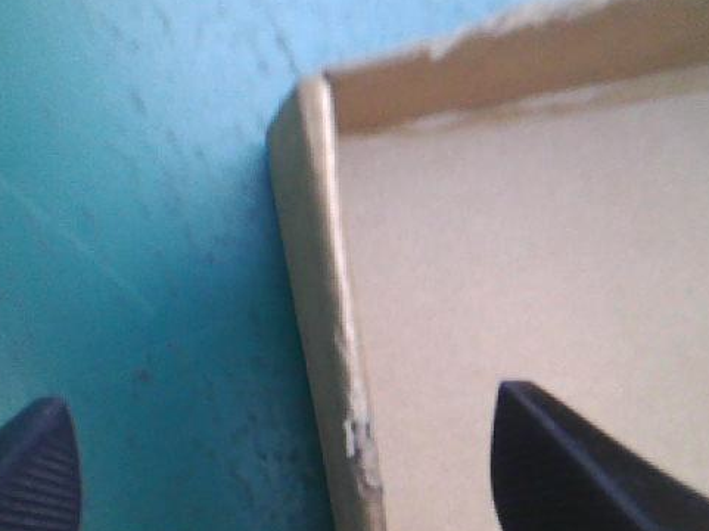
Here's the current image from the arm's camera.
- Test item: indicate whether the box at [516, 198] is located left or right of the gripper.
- Right, that's it.
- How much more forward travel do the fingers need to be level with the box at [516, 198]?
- Roughly 0.110 m ahead of the tips.
